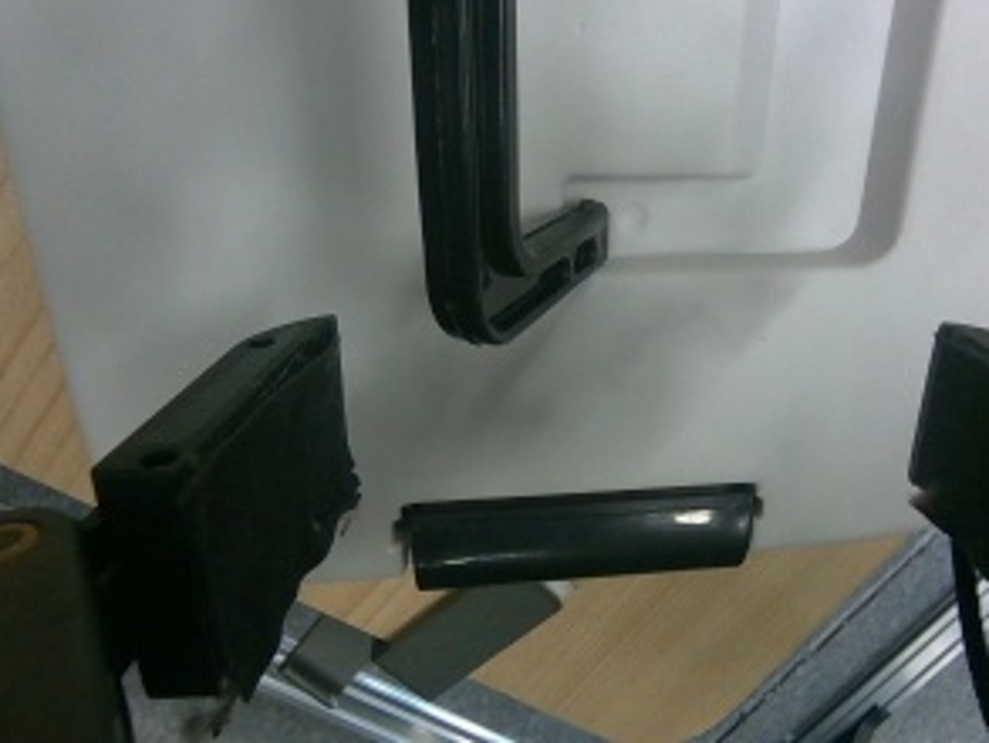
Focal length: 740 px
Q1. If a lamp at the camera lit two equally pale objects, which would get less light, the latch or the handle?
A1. The latch

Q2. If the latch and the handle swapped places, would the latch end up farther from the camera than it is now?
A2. No

